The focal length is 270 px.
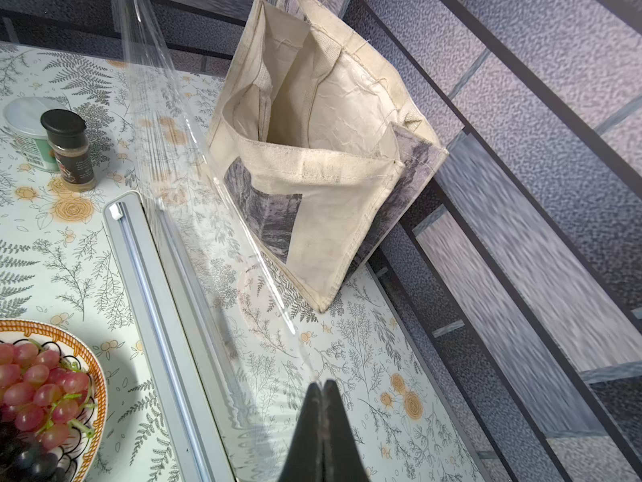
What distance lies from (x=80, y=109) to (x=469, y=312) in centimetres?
76.1

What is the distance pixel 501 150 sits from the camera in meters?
0.40

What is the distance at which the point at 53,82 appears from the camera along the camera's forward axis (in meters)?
0.48

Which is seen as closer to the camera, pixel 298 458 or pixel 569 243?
pixel 298 458

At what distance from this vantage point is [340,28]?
394mm

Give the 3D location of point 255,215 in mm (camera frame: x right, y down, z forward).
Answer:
(-83, -29, 342)

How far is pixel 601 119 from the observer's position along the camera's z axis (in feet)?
1.04

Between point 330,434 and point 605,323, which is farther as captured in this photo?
point 605,323

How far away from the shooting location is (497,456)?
47.2cm

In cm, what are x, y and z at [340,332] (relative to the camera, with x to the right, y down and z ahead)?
(3.5, 15.1, 47.8)

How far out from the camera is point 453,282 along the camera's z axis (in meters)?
0.48

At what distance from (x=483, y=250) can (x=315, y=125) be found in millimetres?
347

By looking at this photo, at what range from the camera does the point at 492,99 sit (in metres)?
0.39

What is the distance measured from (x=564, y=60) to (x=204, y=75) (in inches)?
27.75

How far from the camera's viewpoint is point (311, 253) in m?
0.39

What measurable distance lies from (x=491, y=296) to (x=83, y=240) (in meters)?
0.62

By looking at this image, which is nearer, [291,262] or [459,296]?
[291,262]
